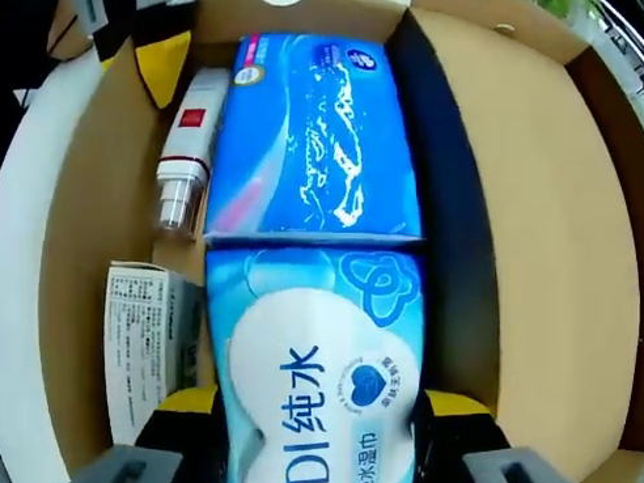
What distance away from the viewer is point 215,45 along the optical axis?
138 mm

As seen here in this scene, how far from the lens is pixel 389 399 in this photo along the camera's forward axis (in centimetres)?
9.1

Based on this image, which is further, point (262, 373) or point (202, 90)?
point (202, 90)

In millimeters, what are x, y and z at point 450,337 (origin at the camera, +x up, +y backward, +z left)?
(-38, -100, -53)

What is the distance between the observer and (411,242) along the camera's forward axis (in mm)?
119

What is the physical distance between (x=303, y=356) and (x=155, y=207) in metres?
0.125

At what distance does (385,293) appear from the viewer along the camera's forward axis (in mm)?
110

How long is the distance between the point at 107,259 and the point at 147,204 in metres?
0.048

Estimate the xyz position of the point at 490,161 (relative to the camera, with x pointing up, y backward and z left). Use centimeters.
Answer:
(3.3, -9.1, -6.6)

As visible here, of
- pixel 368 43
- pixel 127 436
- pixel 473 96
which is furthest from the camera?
pixel 368 43

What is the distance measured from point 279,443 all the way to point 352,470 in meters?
0.033

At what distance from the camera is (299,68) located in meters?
0.127

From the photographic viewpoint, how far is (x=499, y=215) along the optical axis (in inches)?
3.36

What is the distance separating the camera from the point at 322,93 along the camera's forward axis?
0.124 m

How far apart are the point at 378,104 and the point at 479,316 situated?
0.362 ft

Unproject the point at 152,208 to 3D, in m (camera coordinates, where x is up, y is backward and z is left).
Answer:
(0.022, -0.143, 0.101)

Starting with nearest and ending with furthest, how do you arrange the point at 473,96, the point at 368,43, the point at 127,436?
the point at 127,436 → the point at 473,96 → the point at 368,43

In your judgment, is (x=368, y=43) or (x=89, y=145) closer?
(x=89, y=145)

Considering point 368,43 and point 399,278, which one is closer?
point 399,278

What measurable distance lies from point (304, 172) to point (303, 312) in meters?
0.056

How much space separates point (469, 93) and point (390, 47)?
7.8 centimetres

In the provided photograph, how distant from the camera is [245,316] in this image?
9.3 centimetres

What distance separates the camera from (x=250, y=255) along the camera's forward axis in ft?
0.349
